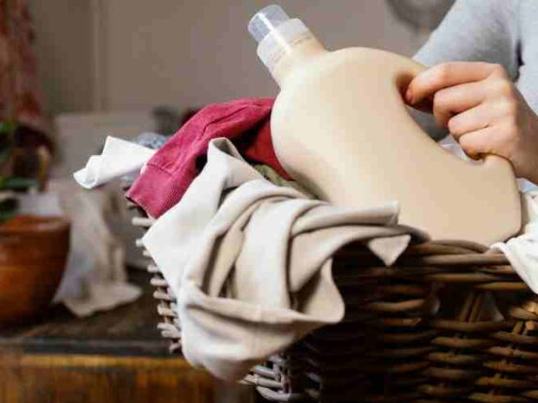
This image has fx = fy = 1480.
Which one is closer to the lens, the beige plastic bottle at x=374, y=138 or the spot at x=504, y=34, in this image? The beige plastic bottle at x=374, y=138.
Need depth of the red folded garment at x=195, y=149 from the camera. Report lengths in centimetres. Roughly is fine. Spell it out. One hundred twenty-three centimetres.
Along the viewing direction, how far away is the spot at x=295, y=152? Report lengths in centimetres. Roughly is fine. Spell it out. One hundred twenty centimetres.
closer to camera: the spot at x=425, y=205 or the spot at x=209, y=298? The spot at x=209, y=298.
